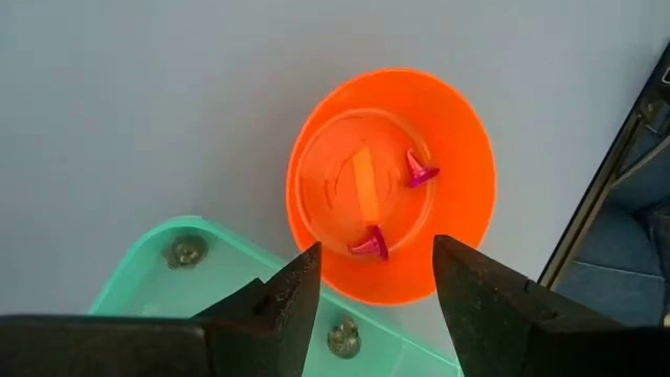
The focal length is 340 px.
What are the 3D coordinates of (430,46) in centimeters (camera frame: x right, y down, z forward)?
(6.0, -9.4, 21.8)

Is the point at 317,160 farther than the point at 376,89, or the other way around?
the point at 317,160

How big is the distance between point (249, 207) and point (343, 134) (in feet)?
0.227

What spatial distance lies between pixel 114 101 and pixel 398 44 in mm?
160

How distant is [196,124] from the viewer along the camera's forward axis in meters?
0.175

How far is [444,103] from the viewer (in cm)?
18.2

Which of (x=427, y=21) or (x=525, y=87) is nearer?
(x=427, y=21)

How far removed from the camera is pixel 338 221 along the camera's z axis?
204 millimetres

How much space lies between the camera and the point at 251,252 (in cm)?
19.0

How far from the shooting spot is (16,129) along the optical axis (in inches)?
5.92

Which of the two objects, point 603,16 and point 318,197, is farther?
point 603,16

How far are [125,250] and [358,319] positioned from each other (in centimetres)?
14.1

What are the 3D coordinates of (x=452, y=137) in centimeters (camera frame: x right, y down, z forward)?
(6.7, -3.2, 19.7)

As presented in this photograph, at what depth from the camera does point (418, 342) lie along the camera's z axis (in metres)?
0.237

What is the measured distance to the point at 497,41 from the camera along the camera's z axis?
0.235 meters

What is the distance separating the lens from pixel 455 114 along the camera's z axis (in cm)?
18.5

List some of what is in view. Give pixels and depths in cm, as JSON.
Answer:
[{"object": "orange bowl", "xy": [389, 183], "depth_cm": 21.5}, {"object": "green tray", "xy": [226, 266], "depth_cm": 18.8}]

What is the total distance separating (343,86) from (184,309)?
0.143 m
